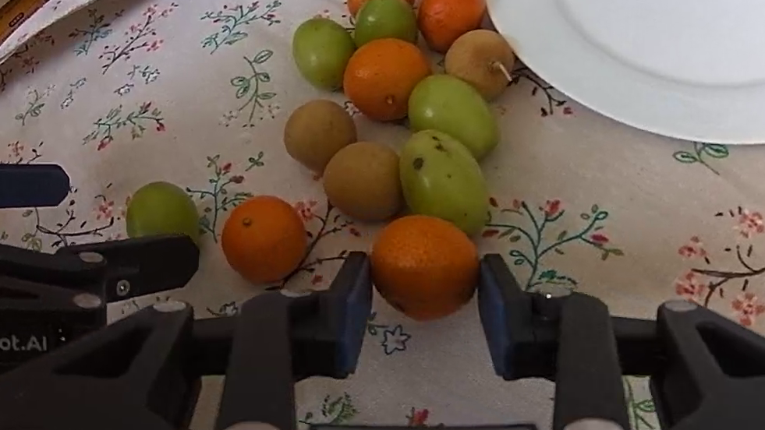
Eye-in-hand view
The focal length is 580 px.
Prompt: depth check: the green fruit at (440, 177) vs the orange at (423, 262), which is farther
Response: The green fruit.

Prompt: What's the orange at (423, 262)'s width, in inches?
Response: Roughly 1.1 in.

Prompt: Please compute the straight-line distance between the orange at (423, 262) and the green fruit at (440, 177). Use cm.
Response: Roughly 4.9 cm.

